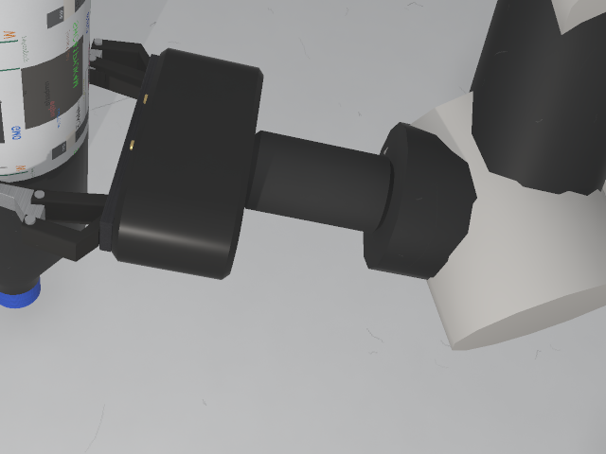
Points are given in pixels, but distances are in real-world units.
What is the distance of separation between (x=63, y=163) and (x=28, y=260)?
69mm

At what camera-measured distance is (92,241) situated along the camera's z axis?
1.155 ft

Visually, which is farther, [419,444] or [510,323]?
[419,444]

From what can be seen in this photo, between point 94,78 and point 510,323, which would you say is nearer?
point 510,323

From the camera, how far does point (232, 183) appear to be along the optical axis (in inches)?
14.32

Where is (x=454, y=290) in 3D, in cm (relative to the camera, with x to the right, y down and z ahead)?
(7.6, 3.2, 38.8)

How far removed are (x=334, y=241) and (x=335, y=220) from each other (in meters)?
0.15

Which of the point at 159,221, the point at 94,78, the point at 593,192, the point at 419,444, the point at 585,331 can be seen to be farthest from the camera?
the point at 585,331

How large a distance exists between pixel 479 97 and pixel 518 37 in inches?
1.42

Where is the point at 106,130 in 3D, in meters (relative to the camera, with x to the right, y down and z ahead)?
(-0.146, -0.072, 0.573)

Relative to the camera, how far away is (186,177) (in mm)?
359

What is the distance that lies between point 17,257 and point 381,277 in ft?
0.82

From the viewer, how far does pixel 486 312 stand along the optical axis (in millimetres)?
372

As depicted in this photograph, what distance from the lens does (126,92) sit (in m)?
0.43

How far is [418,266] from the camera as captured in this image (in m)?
0.40

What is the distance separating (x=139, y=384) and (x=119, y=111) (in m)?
0.21

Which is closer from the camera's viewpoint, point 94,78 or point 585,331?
point 94,78

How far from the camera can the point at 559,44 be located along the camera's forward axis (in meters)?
0.35

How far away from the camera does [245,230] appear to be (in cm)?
55.3

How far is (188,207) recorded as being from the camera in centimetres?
35.0

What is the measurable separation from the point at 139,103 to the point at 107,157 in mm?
175

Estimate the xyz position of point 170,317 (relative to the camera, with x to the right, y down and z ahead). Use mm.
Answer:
(-90, 62, 526)

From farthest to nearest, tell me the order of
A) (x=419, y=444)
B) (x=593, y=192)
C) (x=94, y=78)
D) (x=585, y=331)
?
(x=585, y=331) > (x=419, y=444) > (x=94, y=78) > (x=593, y=192)
